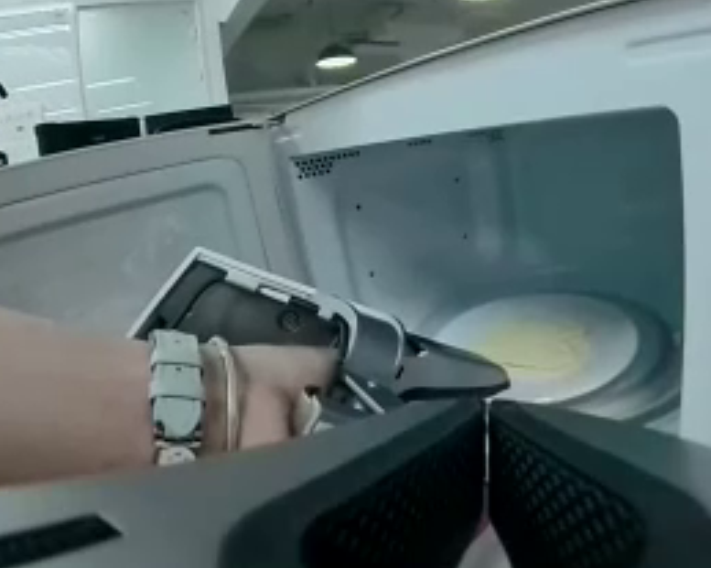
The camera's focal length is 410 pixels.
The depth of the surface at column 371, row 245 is 15.3 in.
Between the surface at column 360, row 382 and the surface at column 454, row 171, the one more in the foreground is the surface at column 360, row 382.
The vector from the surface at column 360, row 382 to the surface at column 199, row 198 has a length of 7.8 in.
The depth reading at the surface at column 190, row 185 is 11.6 in.
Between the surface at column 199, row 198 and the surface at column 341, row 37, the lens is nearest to the surface at column 199, row 198.
